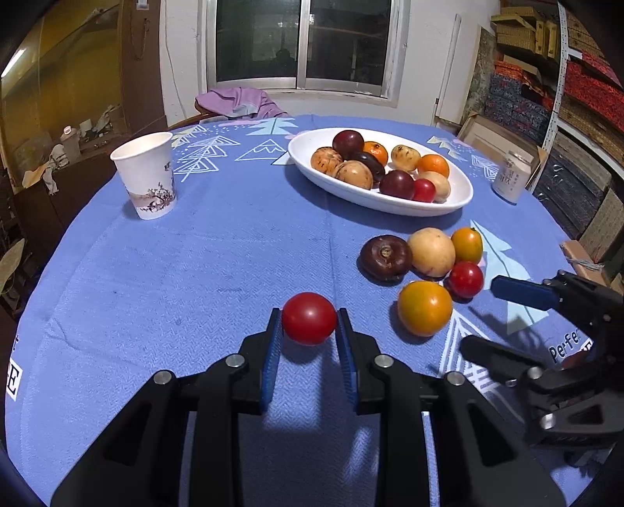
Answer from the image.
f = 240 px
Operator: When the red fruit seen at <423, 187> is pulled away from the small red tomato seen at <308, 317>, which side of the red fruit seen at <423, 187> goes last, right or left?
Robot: Left.
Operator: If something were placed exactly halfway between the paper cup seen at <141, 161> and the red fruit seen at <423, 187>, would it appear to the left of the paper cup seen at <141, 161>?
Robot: No.
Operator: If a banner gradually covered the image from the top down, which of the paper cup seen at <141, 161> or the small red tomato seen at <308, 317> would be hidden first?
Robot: The paper cup.
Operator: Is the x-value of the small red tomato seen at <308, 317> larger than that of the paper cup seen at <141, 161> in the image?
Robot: Yes.
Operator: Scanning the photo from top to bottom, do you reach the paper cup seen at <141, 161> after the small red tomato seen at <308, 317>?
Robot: No.
